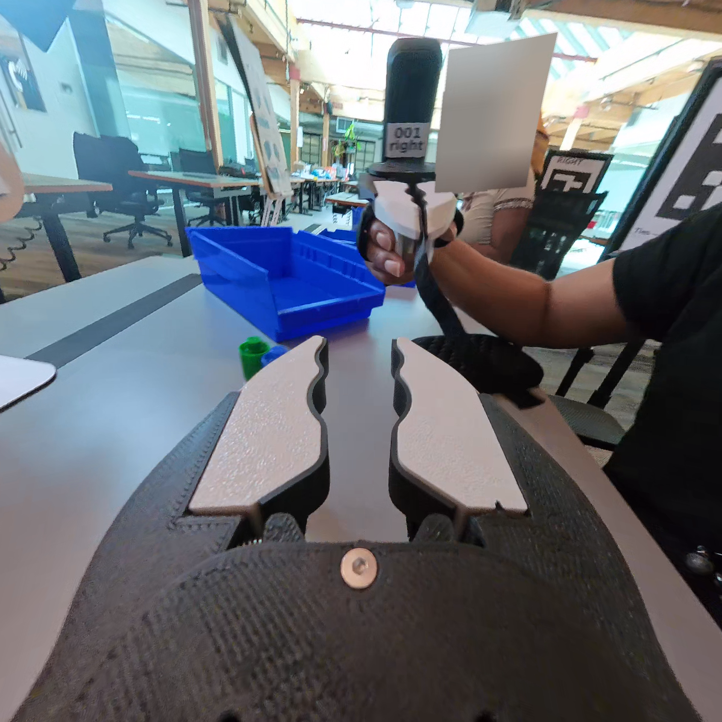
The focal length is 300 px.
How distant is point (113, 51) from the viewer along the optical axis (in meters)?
4.376

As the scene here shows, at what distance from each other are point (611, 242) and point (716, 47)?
6.592 metres

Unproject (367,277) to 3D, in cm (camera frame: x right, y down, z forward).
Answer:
(1.2, -14.4, 52.1)

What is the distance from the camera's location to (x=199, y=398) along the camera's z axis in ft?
1.019

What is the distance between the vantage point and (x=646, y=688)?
0.041 m

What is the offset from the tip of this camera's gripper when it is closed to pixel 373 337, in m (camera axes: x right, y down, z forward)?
(0.020, -0.029, 0.330)

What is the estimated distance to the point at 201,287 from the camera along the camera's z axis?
0.568 meters

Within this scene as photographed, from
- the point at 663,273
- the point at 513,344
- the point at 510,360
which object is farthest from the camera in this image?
the point at 513,344

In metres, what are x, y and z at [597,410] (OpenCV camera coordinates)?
(0.400, 0.083, 0.512)

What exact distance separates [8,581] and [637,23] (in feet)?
21.052

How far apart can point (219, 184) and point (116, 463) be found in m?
3.257

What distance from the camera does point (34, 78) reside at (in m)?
3.828

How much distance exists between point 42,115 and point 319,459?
6.553 m

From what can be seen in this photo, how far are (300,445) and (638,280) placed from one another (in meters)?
0.417

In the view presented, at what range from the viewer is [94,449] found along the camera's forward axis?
0.245 meters

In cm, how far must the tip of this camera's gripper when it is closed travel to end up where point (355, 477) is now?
15.0

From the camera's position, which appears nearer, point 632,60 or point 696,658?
point 696,658

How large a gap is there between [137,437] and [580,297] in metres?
0.499

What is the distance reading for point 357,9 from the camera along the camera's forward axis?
4596mm

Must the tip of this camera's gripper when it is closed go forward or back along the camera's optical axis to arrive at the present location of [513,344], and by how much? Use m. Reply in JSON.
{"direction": "forward", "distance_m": 0.305}

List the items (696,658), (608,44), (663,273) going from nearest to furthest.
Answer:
(696,658), (663,273), (608,44)

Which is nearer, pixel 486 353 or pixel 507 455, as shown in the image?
pixel 507 455

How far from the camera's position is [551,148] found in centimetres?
129.2

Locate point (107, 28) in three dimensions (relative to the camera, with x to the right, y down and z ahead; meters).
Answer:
(-3.449, -4.527, 4.119)

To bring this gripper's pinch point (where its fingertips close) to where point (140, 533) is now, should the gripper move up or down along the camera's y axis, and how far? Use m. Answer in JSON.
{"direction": "down", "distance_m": 0.042}

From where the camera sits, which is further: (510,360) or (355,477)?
(510,360)

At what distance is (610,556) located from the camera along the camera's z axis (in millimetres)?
56
